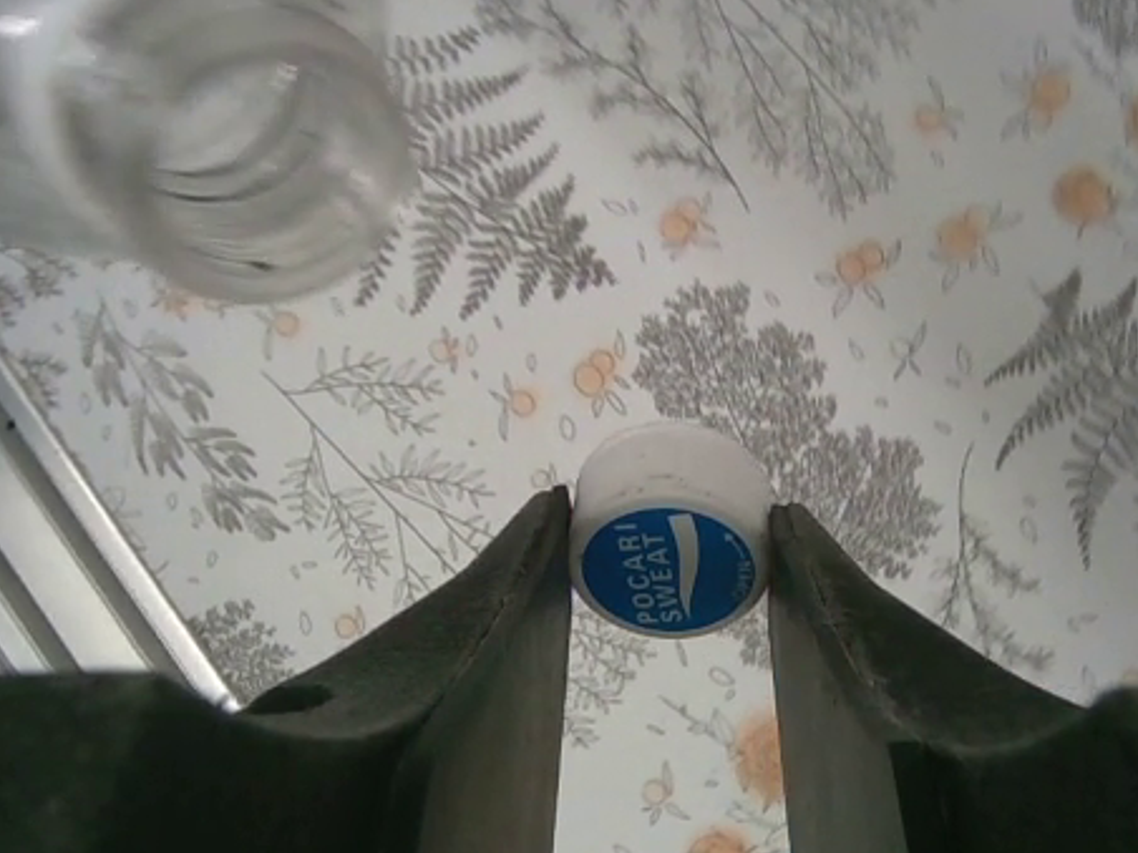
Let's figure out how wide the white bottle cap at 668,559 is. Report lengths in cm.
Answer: Approx. 3 cm
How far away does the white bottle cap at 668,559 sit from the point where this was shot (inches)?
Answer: Approx. 5 in
